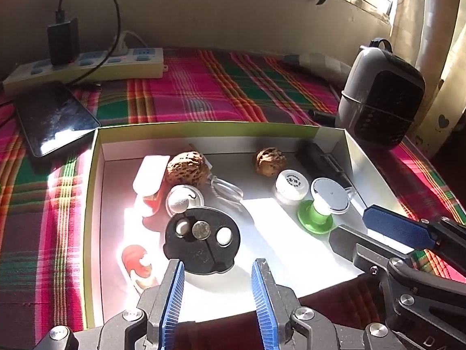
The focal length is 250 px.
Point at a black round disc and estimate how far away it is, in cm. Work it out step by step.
Location: (201, 247)
Edges: (165, 233), (239, 248)
Apparent span = √((239 − 165)² + (248 − 233)²) = 76 px
Real span ≈ 4.5 cm
Depth = focal length × real span ÷ apparent span = 250 × 4.5 ÷ 76 = 14.8 cm
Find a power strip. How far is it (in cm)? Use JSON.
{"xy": [83, 68], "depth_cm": 27.4}
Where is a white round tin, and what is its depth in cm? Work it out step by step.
Location: (291, 184)
Edges: (276, 180), (306, 195)
Apparent span = √((306 − 276)² + (195 − 180)²) = 34 px
Real span ≈ 2.7 cm
Depth = focal length × real span ÷ apparent span = 250 × 2.7 ÷ 34 = 19.9 cm
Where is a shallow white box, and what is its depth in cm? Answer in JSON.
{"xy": [96, 170], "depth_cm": 16.1}
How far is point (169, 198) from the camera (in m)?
0.156
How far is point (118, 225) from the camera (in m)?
0.163
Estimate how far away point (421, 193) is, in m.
0.266
